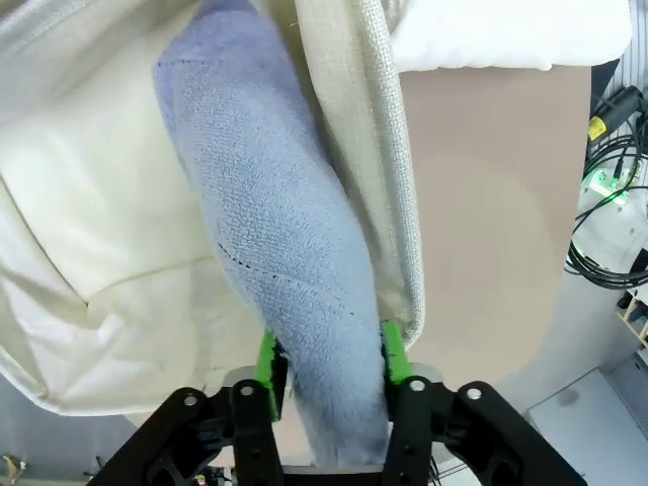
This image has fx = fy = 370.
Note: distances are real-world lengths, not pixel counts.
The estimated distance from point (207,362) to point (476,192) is 10.6 in.
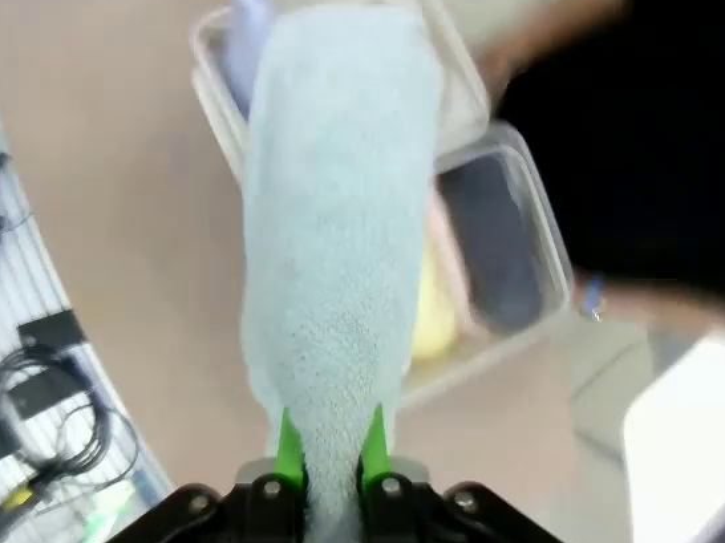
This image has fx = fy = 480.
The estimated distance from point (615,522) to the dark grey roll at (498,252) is 37.7 in.
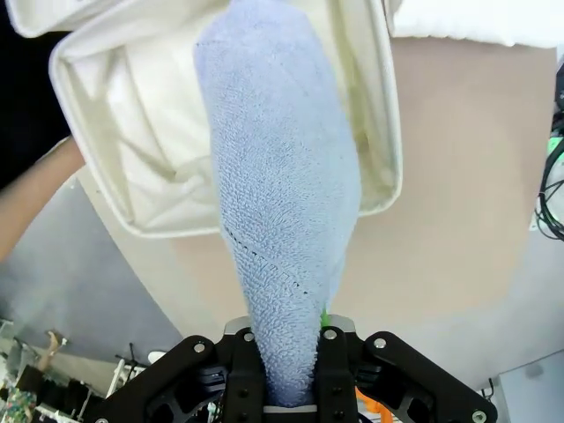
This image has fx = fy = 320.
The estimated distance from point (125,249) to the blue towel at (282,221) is 76.3 in.
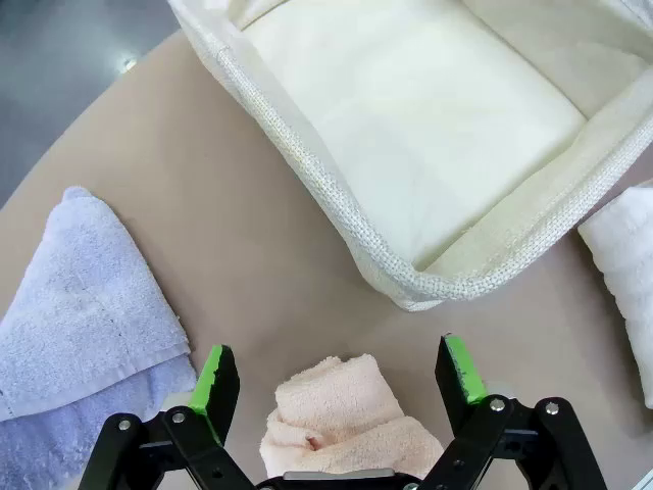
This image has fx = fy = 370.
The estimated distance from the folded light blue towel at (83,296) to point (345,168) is 7.5 in.
